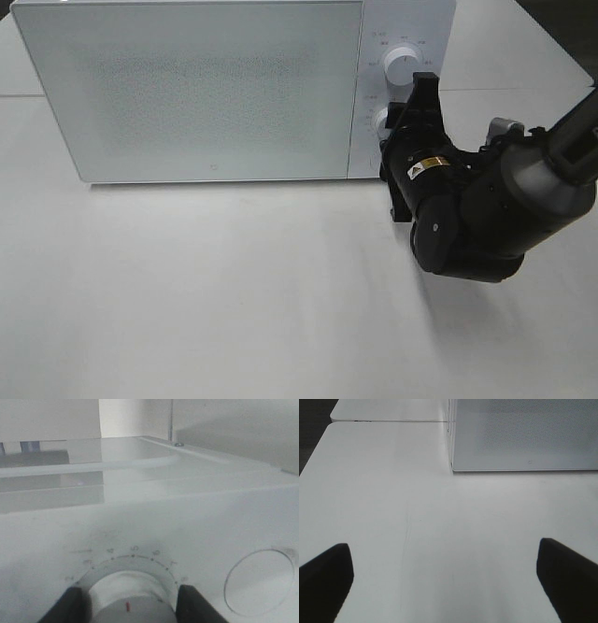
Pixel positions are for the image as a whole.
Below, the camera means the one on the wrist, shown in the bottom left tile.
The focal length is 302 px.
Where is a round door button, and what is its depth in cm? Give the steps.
Pixel: (257, 583)
Edges: (230, 608), (287, 557)
Apparent size = √((287 - 230)² + (608 - 557)²) = 76 px
Physical size ≈ 3.5 cm
Depth = focal length · physical size / apparent size = 302 · 3.5 / 76 = 13.9 cm
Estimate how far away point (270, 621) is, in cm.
15.1
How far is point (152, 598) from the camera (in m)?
0.106
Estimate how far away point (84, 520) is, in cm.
11.0
